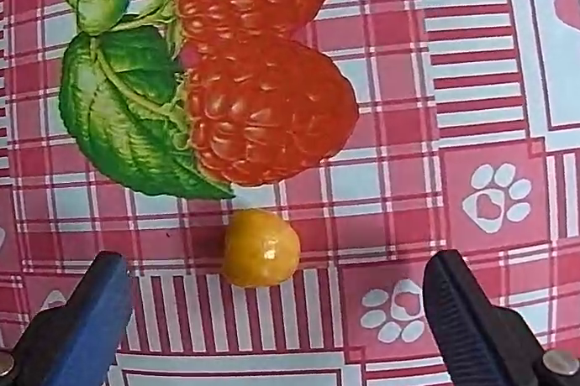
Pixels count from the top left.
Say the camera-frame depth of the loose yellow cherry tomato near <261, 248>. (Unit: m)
about 0.119 metres

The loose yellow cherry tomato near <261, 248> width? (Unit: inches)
about 0.7 inches

